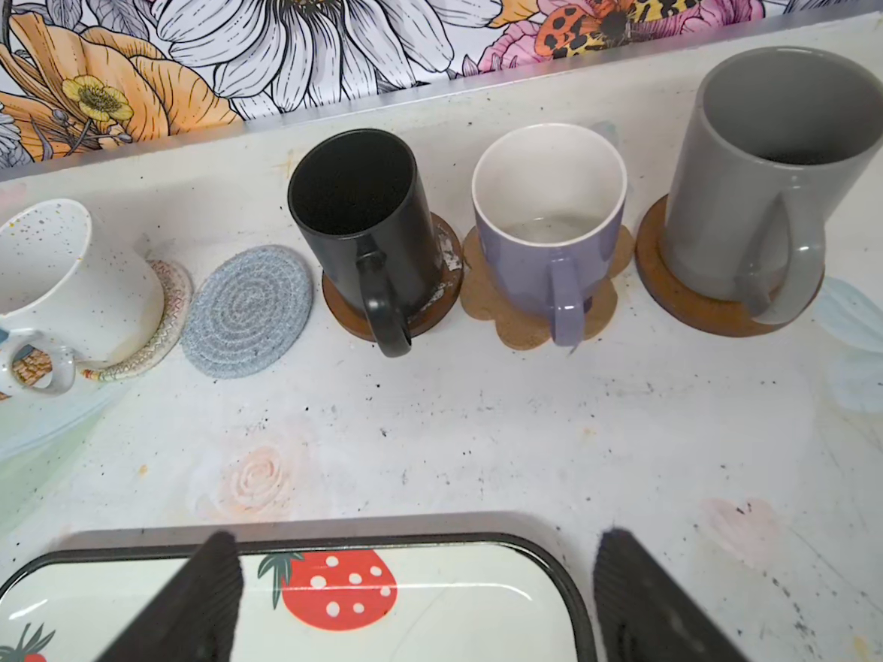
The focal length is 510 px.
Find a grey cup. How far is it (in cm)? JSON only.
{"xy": [789, 128], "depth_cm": 28.2}
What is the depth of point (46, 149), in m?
0.596
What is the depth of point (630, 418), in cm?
30.4
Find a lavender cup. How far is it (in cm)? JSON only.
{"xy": [548, 179], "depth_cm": 33.8}
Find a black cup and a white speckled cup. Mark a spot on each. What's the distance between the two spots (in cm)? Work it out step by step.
Black cup: at (353, 194), depth ≈ 34.4 cm
White speckled cup: at (22, 279), depth ≈ 37.2 cm
Gap across the image ≈ 25.3 cm
Depth gap = 37.2 - 34.4 = 2.8 cm
Distance = sqrt(gap across the image^2 + depth gap^2) = sqrt(25.3^2 + 2.8^2) = 25.5 cm
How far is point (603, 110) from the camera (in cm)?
43.5
